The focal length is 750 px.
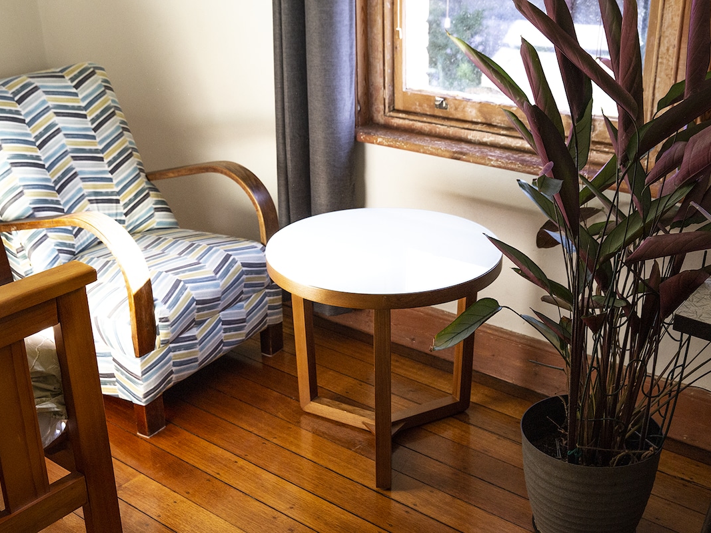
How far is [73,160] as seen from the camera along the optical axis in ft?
8.13

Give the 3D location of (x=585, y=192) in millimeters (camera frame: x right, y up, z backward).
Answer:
(468, 151, -1509)

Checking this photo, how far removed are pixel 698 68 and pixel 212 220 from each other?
6.93 ft

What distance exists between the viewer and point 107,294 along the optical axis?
6.87 ft

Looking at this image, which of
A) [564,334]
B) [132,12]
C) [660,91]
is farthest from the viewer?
[132,12]

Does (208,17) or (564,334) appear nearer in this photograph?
(564,334)

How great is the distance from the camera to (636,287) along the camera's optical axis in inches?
56.7

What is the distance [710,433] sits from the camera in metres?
1.98

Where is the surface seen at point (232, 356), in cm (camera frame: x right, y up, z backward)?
(-42, -31, -259)

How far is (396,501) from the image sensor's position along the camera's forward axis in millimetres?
1870

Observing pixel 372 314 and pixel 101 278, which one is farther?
pixel 372 314

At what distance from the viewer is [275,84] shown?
2495 mm

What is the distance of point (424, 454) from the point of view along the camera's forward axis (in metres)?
2.05

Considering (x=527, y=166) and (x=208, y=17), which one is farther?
(x=208, y=17)

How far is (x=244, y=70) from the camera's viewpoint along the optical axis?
2715 mm

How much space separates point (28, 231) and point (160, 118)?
872 millimetres

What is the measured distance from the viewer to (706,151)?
116 cm

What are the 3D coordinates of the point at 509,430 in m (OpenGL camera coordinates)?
(0.44, -0.47, -2.14)

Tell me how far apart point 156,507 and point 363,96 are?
4.70 ft

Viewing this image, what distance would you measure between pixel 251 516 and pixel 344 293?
0.61 meters

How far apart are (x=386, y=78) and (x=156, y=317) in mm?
1080

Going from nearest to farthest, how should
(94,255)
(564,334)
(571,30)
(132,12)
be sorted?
(571,30), (564,334), (94,255), (132,12)

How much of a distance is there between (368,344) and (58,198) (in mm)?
1137
